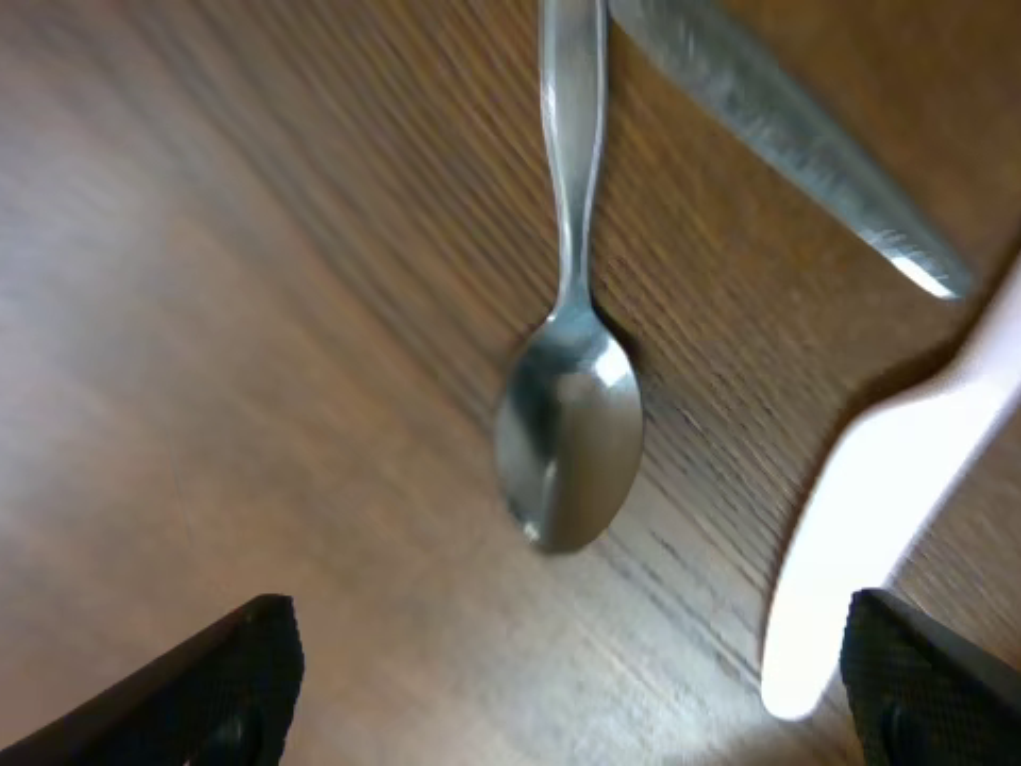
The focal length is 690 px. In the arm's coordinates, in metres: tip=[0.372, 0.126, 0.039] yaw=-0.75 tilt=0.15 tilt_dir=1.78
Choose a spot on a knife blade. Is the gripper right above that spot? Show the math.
Knife blade: pixel (788, 139)
Spot straight below the gripper: (599, 481)
Gap right in the image ≈ 0.029 m
Gap up in the image ≈ 0.063 m
Image right, in the arm's axes = (cos(yaw), sin(yaw)) = (cos(-0.75), sin(-0.75)) = (0.732, -0.682)
Image up, in the arm's axes = (-sin(yaw), cos(yaw)) = (0.682, 0.732)
Move = gap right × image right + gap up × image up = 0.029 × (0.732, -0.682) + 0.063 × (0.682, 0.732) = (0.064, 0.026) m
Goal = tip + move = (0.372, 0.126) + (0.064, 0.026) = (0.436, 0.152) m
Distance to move = √(0.064² + 0.026²) = 0.069 m
Lined up (within 0.02 m)? 0.069 ≥ 0.02, so no
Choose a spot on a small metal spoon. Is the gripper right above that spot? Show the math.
Small metal spoon: pixel (573, 426)
Spot straight below the gripper: (599, 481)
Gap right in the image ≈ -0.005 m
Gap up in the image ≈ 0.012 m
Image right, in the arm's axes = (cos(yaw), sin(yaw)) = (cos(-0.75), sin(-0.75)) = (0.732, -0.682)
Image up, in the arm's axes = (-sin(yaw), cos(yaw)) = (0.682, 0.732)
Move = gap right × image right + gap up × image up = -0.005 × (0.732, -0.682) + 0.012 × (0.682, 0.732) = (0.005, 0.012) m
Goal = tip + move = (0.372, 0.126) + (0.005, 0.012) = (0.377, 0.138) m
Distance to move = √(0.005² + 0.012²) = 0.013 m
Lined up (within 0.02 m)? 0.013 < 0.02, so yes
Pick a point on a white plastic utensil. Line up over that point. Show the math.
White plastic utensil: pixel (958, 405)
Spot straight below the gripper: (599, 481)
Gap right in the image ≈ 0.064 m
Gap up in the image ≈ 0.019 m
Image right, in the arm's axes = (cos(yaw), sin(yaw)) = (cos(-0.75), sin(-0.75)) = (0.732, -0.682)
Image up, in the arm's axes = (-sin(yaw), cos(yaw)) = (0.682, 0.732)
Move = gap right × image right + gap up × image up = 0.064 × (0.732, -0.682) + 0.019 × (0.682, 0.732) = (0.060, -0.030) m
Goal = tip + move = (0.372, 0.126) + (0.060, -0.030) = (0.432, 0.096) m
Distance to move = √(0.060² + (-0.030)²) = 0.067 m
Lined up already (within 0.02 m)? 0.067 ≥ 0.02, so no
